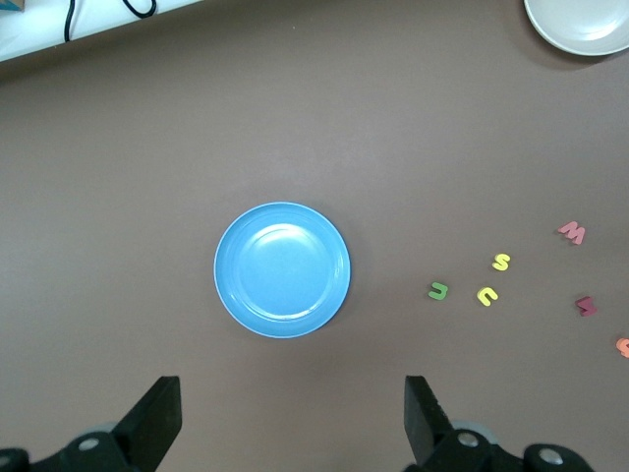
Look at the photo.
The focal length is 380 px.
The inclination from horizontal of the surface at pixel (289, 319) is 24°.
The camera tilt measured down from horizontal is 86°.
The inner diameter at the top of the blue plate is 18.6cm.
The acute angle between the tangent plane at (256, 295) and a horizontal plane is 4°.
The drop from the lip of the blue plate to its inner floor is 1.8cm.
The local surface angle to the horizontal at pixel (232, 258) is 23°.
